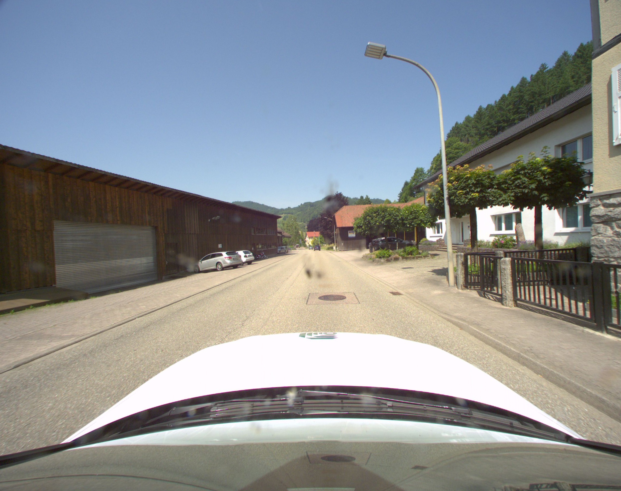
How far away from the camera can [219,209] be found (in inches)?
1037

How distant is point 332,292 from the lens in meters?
7.41

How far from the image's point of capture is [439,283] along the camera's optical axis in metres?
7.68

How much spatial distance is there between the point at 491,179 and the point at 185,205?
22566 mm

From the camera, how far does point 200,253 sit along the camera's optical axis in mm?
23174

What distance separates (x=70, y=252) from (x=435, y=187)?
1878 cm

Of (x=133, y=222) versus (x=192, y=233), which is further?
(x=192, y=233)

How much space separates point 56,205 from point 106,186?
298cm

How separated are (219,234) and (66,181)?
1396 cm

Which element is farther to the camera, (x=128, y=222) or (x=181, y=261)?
(x=181, y=261)

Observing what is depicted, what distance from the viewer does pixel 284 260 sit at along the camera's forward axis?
27987mm

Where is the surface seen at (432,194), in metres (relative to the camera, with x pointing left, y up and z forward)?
(-3.98, 1.64, 7.84)

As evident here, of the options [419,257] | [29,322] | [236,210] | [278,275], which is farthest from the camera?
[236,210]

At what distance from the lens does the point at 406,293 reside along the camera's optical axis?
22.9ft

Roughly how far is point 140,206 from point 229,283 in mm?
11932

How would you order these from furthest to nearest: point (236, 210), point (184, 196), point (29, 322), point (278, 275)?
point (236, 210), point (184, 196), point (278, 275), point (29, 322)

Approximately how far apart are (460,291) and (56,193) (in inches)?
758

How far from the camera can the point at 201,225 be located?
76.7 feet

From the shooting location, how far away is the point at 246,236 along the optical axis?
106 feet

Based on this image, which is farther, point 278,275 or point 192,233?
point 192,233

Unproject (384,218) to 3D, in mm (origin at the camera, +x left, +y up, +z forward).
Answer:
(-4500, 1627, 14929)

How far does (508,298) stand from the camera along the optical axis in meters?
5.02

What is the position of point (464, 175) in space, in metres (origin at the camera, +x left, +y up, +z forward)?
(-4.44, 2.00, 6.87)
